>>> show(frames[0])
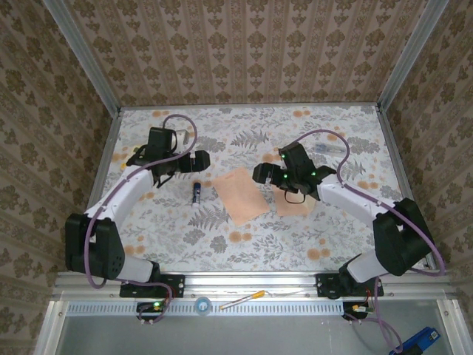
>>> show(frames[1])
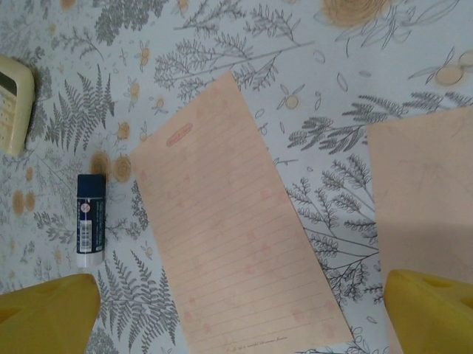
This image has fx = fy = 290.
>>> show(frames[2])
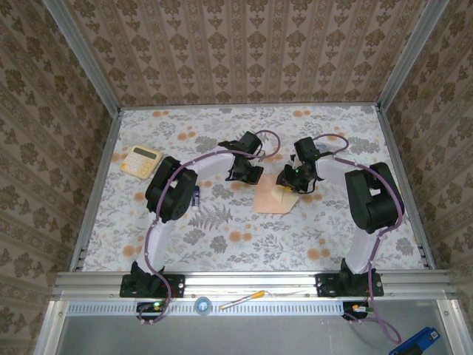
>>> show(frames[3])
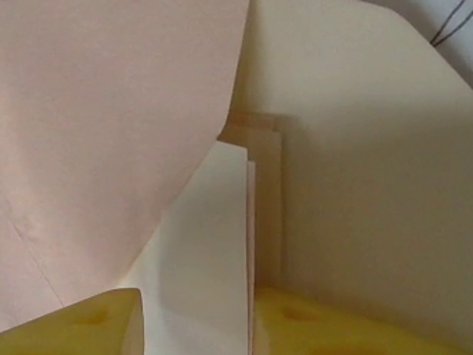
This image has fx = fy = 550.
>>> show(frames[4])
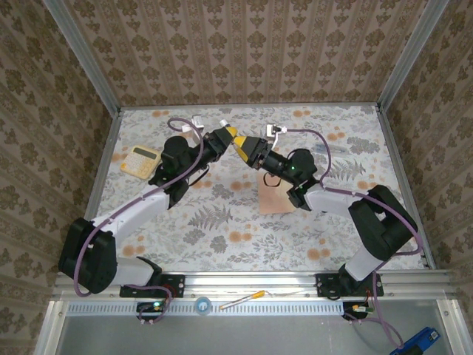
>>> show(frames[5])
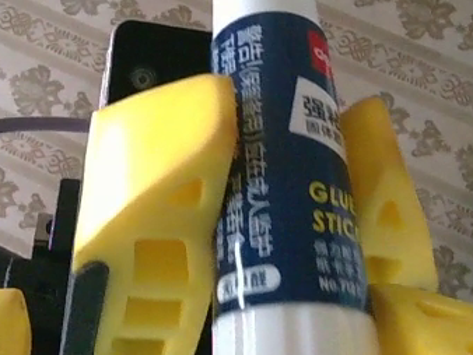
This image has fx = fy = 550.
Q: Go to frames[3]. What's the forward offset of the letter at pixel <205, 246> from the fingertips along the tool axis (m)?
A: 0.006 m
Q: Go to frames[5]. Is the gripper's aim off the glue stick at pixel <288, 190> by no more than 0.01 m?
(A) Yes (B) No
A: (B)
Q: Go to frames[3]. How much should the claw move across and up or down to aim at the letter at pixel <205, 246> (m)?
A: right 0.002 m, up 0.010 m
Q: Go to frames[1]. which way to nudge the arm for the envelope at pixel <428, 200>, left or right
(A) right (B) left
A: (A)
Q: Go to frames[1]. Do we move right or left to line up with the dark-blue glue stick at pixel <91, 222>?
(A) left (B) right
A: (A)
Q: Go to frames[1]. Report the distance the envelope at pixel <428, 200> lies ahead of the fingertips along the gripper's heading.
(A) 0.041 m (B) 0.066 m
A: (B)
